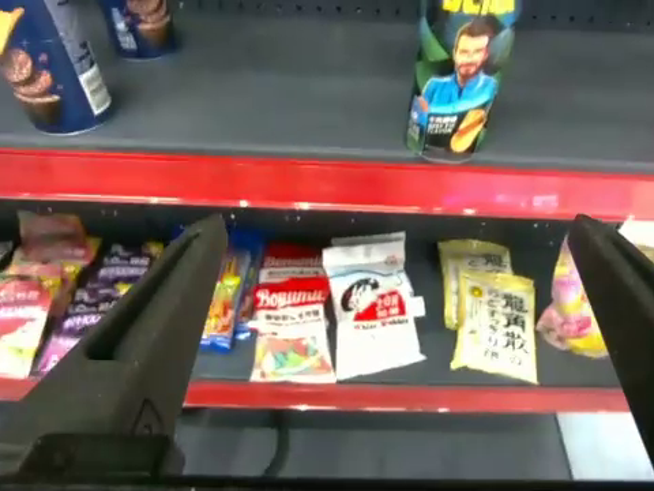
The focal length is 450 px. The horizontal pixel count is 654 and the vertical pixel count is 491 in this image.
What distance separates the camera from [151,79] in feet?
1.50

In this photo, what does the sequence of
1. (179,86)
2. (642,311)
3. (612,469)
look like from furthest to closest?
(612,469) → (179,86) → (642,311)

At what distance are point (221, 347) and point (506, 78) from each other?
548 mm

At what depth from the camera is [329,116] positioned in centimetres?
40.5

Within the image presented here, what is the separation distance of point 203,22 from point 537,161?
432mm

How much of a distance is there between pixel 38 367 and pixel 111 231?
0.28m

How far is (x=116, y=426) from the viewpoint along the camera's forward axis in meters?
0.07

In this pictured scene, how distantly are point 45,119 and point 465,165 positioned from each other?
0.34 m

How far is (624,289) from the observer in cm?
9.1

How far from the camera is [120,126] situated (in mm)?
398

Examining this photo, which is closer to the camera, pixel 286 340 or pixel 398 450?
pixel 286 340

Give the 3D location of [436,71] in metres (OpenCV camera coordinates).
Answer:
(0.078, -0.123, 0.309)

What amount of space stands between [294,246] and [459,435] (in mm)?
585

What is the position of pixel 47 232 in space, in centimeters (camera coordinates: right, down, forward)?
(-52.9, -2.5, 87.8)

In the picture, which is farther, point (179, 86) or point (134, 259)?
point (134, 259)

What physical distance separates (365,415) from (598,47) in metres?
0.85

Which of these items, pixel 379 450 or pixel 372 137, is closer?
pixel 372 137

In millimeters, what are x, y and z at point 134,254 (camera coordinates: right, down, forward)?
(-350, 16, 836)

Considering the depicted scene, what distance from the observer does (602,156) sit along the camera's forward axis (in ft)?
1.21

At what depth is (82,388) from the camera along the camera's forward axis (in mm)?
75

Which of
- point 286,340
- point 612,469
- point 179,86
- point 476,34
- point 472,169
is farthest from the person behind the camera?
point 612,469

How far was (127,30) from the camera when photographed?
1.518ft

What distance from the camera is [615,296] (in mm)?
95
